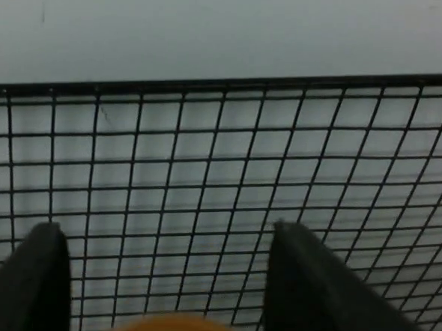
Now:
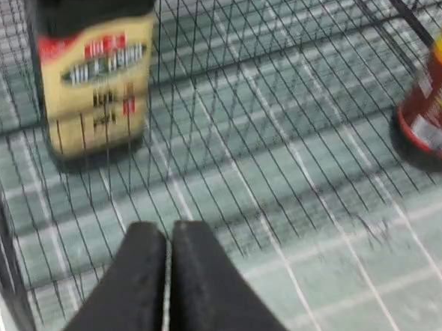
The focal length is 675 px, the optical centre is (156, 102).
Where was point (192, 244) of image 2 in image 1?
on the gripper
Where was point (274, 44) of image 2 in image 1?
out of view
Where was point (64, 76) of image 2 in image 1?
out of view
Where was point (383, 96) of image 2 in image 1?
out of view
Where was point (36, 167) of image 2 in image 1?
out of view
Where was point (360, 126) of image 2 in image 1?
out of view
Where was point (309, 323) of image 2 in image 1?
out of view
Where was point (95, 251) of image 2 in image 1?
out of view
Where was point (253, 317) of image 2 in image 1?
on the gripper
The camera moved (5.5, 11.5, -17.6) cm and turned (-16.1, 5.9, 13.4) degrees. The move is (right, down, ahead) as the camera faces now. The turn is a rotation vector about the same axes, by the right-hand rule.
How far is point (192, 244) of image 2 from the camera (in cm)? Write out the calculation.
Match in image 1: it moves with the camera, so can't triangulate
Depth ≈ 10.4 cm
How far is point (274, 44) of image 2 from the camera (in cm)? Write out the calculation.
Match in image 1: out of view, so can't triangulate
Depth ≈ 59.7 cm
